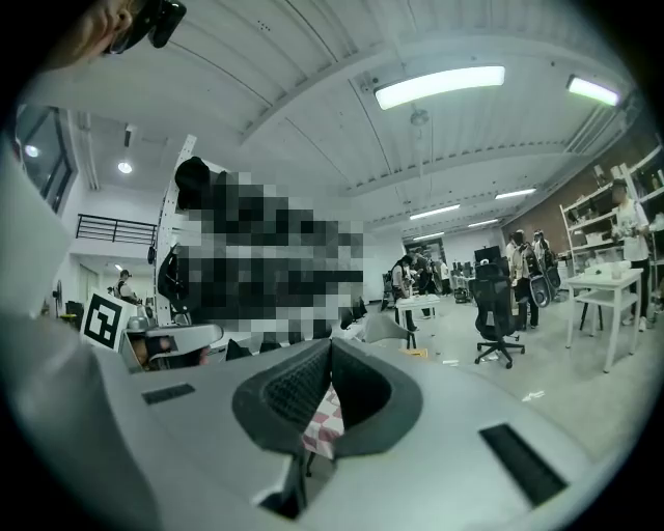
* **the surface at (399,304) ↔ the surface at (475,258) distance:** 13.2 feet.
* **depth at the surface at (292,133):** 4.7 feet.
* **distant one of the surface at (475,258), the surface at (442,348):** The surface at (475,258).
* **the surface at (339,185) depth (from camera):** 8.6 feet.
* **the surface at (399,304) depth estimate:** 7.1 feet.
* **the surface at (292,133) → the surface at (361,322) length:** 7.9 feet.
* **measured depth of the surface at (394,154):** 6.2 feet.
